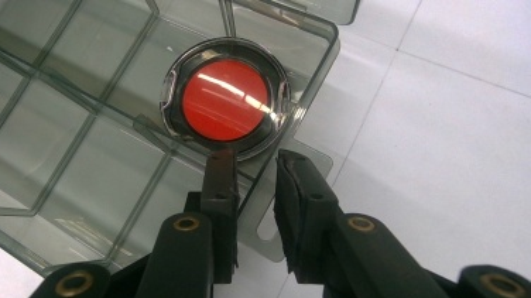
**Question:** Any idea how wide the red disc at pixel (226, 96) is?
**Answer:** About 3.7 cm.

